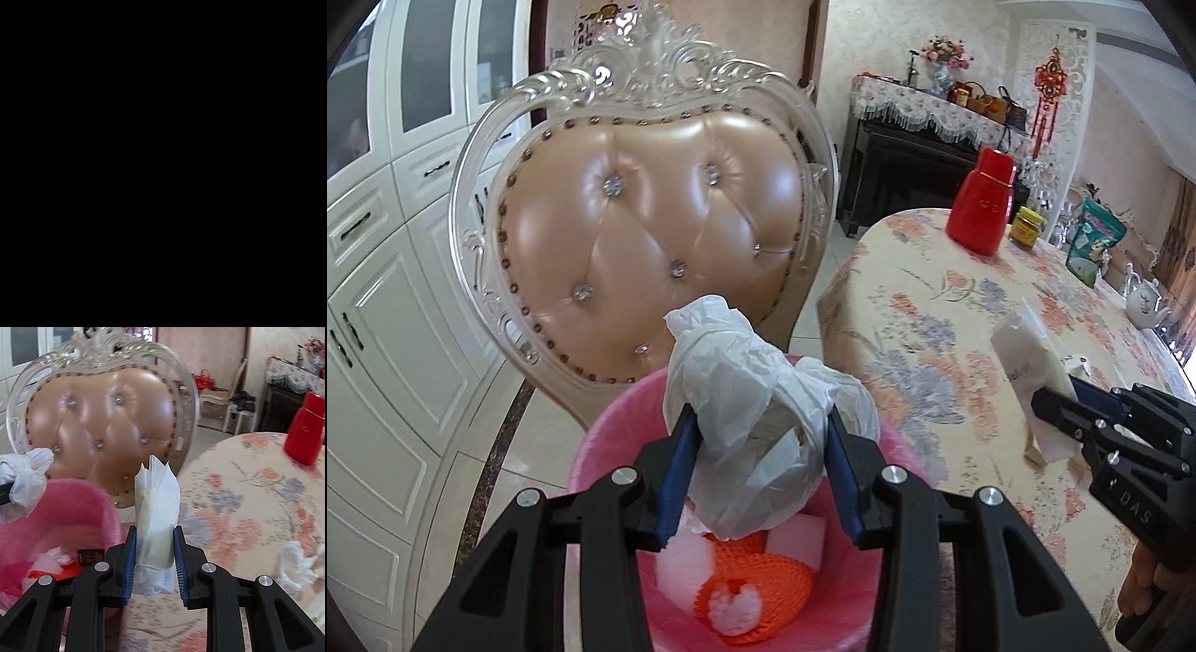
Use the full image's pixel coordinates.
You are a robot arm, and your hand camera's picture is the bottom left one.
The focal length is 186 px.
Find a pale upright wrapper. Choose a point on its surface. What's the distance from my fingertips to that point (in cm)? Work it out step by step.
Where the fingertips would meet: at (157, 537), depth ~ 12.9 cm
Pale upright wrapper: at (156, 511), depth ~ 12.1 cm
Ahead = object depth - fingertip depth = 12.1 - 12.9 = -0.8 cm
Right of the fingertips ~ -0.1 cm
Down from the fingertips ~ -2.1 cm
Distance = sqrt(ahead**2 + right**2 + down**2) = sqrt((-0.8)**2 + (-0.1)**2 + (-2.1)**2) = 2.2 cm
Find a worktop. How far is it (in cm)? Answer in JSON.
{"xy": [290, 505], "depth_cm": 33.1}
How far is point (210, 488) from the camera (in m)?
0.367
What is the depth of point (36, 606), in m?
0.047
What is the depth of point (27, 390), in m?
0.923
